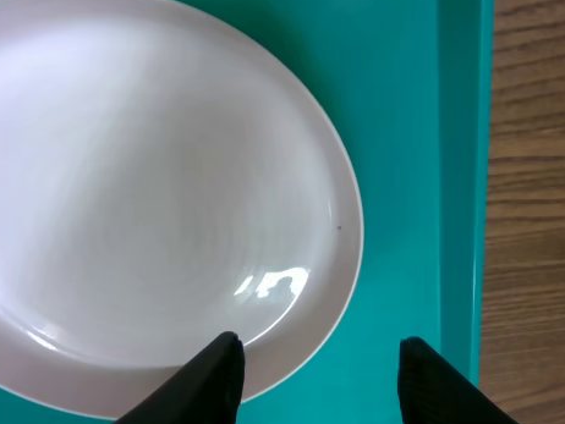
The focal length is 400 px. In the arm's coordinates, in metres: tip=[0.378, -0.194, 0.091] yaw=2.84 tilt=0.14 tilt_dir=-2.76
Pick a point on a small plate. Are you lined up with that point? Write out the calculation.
Small plate: at (146, 209)
Going straight down, the gripper lands at: (298, 214)
Offset right in the image ~ -0.066 m
Offset up in the image ~ 0.005 m
Image right, in the arm's axes = (cos(yaw), sin(yaw)) = (cos(2.84), sin(2.84)) = (-0.955, 0.297)
Image up, in the arm's axes = (-sin(yaw), cos(yaw)) = (-0.297, -0.955)
Move = offset right * image right + offset up * image up = -0.066 * (-0.955, 0.297) + 0.005 * (-0.297, -0.955) = (0.062, -0.024) m
Target = tip + move = (0.378, -0.194) + (0.062, -0.024) = (0.440, -0.218) m
Distance to move = sqrt(0.062**2 + (-0.024)**2) = 0.066 m
Lined up (within 0.02 m)? 0.066 >= 0.02, so no
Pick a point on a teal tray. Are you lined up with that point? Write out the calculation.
Teal tray: at (385, 51)
Going straight down, the gripper lands at: (298, 214)
Offset right in the image ~ 0.036 m
Offset up in the image ~ 0.070 m
Image right, in the arm's axes = (cos(yaw), sin(yaw)) = (cos(2.84), sin(2.84)) = (-0.955, 0.297)
Image up, in the arm's axes = (-sin(yaw), cos(yaw)) = (-0.297, -0.955)
Move = offset right * image right + offset up * image up = 0.036 * (-0.955, 0.297) + 0.070 * (-0.297, -0.955) = (-0.055, -0.056) m
Target = tip + move = (0.378, -0.194) + (-0.055, -0.056) = (0.323, -0.250) m
Distance to move = sqrt((-0.055)**2 + (-0.056)**2) = 0.078 m
Lined up (within 0.02 m)? 0.078 >= 0.02, so no
